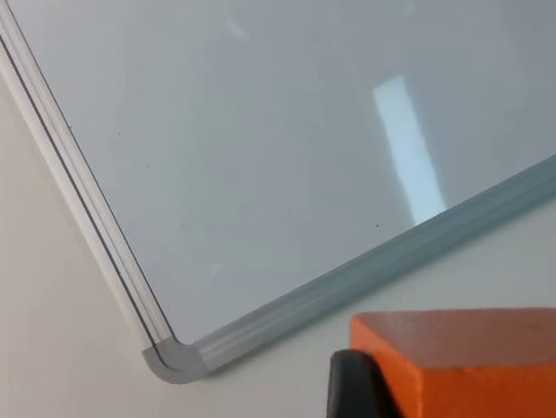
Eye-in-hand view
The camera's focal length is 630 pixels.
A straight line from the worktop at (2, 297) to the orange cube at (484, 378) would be 27.0 centimeters long.
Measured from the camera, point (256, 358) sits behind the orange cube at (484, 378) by 22.3 centimeters.
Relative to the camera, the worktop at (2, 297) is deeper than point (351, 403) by 21.9 centimeters.
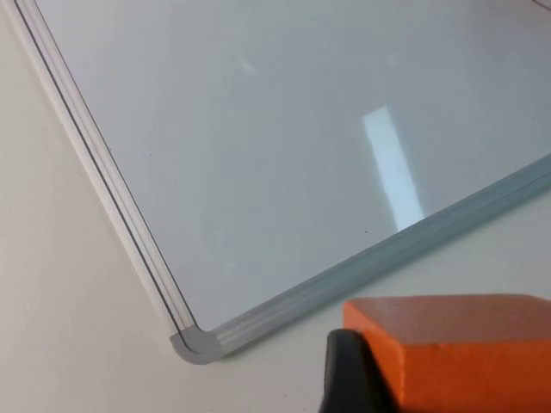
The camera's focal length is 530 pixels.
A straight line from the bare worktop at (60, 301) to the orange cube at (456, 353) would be 26.9 centimeters long.
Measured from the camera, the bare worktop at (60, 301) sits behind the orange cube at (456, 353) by 21.5 centimeters.
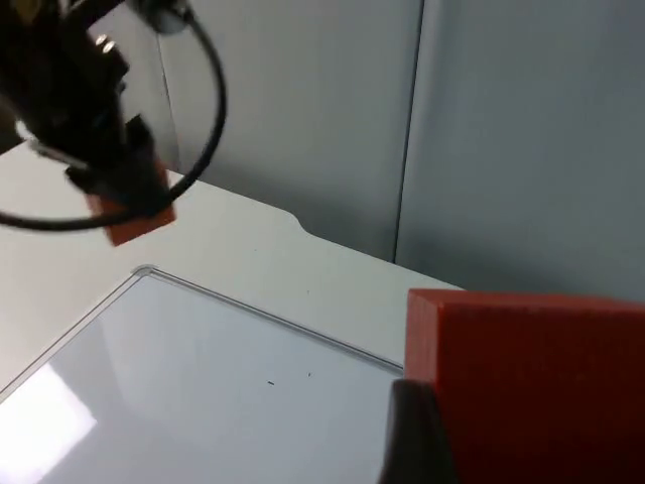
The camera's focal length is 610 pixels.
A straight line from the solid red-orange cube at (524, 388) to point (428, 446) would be 2.6 centimeters long.
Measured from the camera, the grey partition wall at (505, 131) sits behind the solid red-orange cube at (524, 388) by 57.5 centimeters.
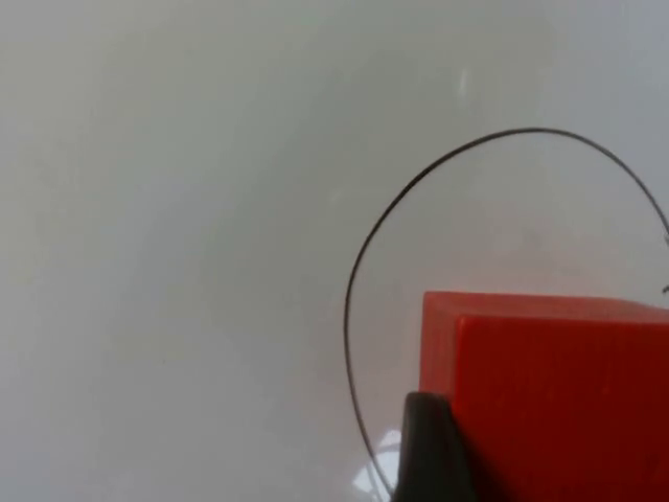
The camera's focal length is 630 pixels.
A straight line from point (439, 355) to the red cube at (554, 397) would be 2.4 centimeters long.
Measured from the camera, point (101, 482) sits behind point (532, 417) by 5.8 centimeters.
